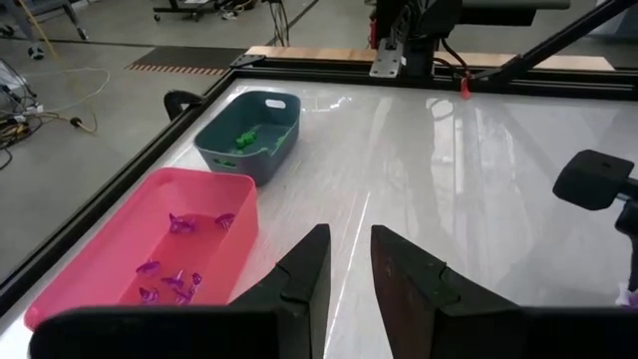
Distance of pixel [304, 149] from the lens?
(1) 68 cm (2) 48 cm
2

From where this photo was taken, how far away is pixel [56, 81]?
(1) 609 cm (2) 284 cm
2

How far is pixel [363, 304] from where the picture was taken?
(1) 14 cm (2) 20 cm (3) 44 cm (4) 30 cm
4

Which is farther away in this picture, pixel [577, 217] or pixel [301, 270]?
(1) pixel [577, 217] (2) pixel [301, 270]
1

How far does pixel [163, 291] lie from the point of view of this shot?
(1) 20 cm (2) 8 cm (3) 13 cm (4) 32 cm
4

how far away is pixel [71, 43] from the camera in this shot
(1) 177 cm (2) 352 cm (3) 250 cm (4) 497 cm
2

